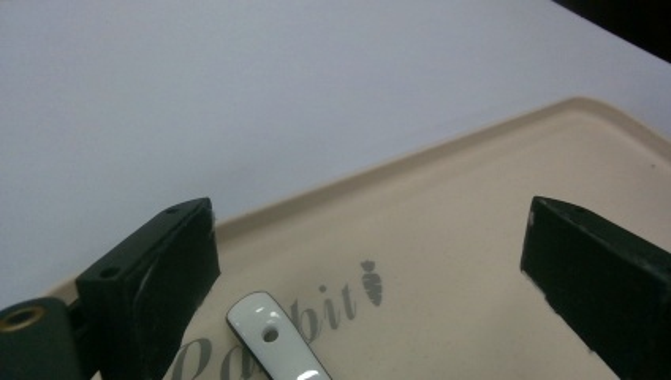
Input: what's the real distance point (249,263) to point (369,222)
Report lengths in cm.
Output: 5.9
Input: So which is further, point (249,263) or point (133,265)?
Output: point (249,263)
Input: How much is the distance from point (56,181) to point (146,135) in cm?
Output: 4.4
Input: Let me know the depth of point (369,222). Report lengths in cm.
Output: 16.5
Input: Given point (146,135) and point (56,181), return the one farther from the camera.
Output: point (146,135)
